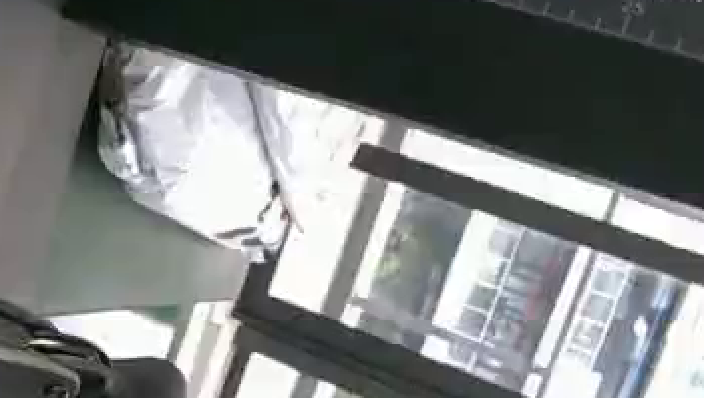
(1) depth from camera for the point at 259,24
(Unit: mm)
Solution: Somewhere near 368 millimeters.
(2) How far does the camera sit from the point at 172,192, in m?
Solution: That's 0.500 meters.
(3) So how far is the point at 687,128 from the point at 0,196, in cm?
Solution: Roughly 28.8 centimeters in a straight line.
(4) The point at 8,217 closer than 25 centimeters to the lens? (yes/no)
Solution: no
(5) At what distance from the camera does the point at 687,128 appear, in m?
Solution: Maybe 0.326 meters.
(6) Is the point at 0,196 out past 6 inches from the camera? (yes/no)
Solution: yes
